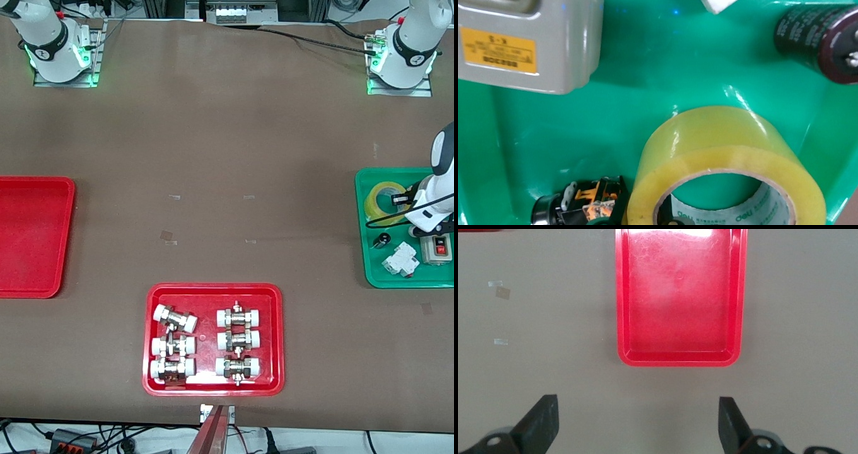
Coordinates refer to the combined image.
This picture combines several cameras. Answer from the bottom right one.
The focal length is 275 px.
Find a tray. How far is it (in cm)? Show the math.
Position in the image: (682, 296)
Edge pixels: (616, 286), (744, 286)
Apparent size = 744 - 616 = 128 px
Real size ≈ 26.5 cm
Depth = focal length · real size / apparent size = 275 · 26.5 / 128 = 56.9 cm
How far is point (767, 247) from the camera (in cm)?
57.7
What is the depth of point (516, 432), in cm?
11.4
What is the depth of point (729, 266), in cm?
58.3
